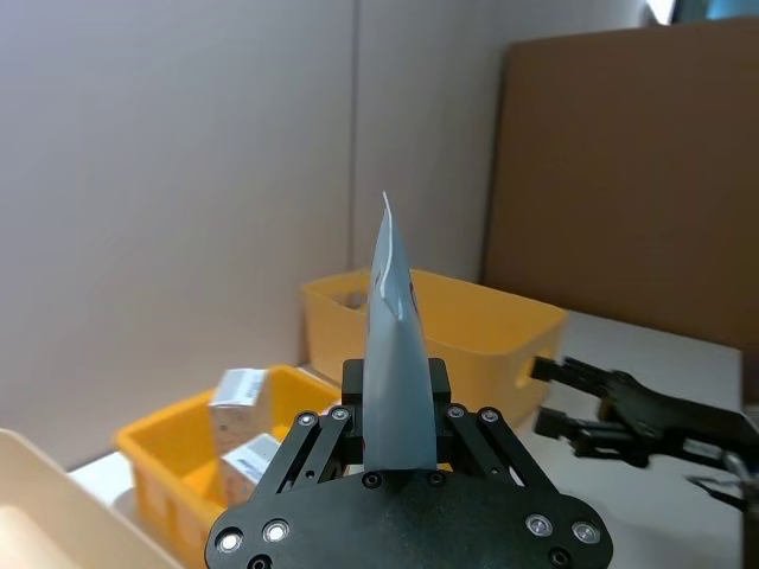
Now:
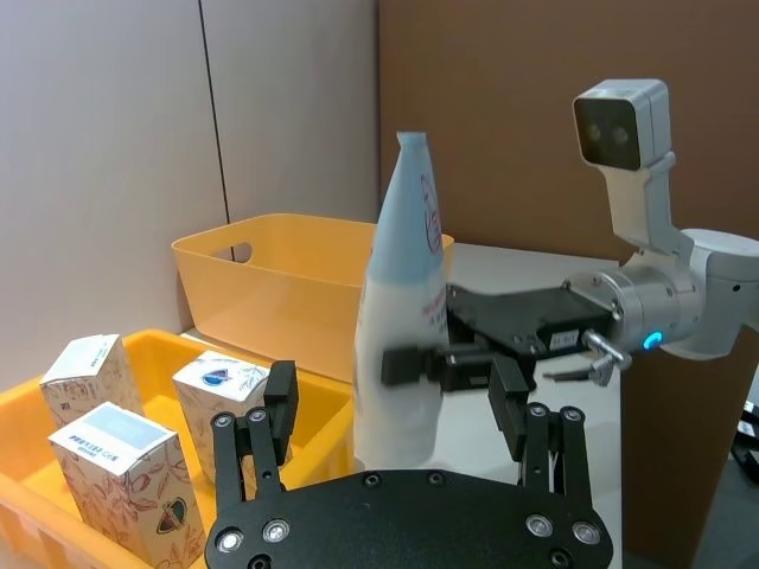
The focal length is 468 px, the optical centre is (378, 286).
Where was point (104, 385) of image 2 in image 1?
[255, 415]
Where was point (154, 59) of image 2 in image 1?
[313, 128]
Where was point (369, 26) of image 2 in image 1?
[494, 95]
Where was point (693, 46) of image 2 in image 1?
out of view
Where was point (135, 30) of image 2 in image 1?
[303, 105]
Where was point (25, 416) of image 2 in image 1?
[184, 428]
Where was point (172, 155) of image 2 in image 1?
[314, 209]
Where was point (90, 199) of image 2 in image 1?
[248, 244]
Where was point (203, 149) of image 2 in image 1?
[339, 205]
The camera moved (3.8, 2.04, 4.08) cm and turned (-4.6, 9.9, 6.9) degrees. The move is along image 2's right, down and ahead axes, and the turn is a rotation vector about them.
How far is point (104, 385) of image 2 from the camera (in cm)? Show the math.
In image 1: (255, 415)
Lens distortion: small
Without the rotation = (255, 415) rotated by (4.6, -9.9, -6.9) degrees = (183, 401)
Shift in x = 183 − 104 = 79 px
Pixels from centre = 183 − 378 = -195 px
Depth = (focal length × move right − pixels from centre × move ahead) ÷ shift = (468 × 3.8 − (-195) × 4.08) ÷ 79 = (1778.4 − (-795.6)) ÷ 79 = 2574 ÷ 79 = 32.6 cm
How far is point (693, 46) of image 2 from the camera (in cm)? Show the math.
In image 1: out of view, so can't triangulate
Estimated depth ≈ 68.6 cm
